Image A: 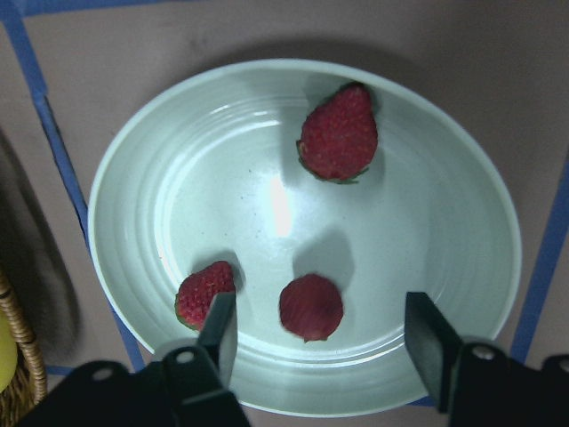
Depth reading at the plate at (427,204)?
0.182 metres.
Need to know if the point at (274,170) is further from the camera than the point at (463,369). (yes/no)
Yes.
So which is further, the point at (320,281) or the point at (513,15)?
The point at (320,281).
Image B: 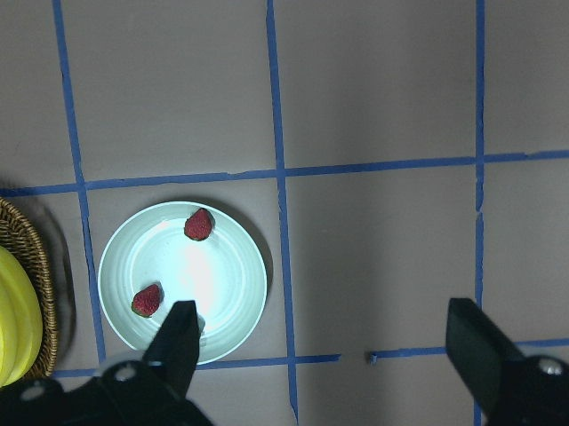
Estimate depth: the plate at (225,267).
0.502 metres.
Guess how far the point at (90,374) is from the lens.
0.527 metres.
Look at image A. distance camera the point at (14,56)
0.184 metres.
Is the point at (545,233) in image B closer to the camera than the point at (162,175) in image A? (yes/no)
No.
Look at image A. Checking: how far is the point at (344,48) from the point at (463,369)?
0.122 metres.
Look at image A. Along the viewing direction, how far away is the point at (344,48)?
0.163 metres.
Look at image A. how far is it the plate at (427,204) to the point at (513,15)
0.078 metres.
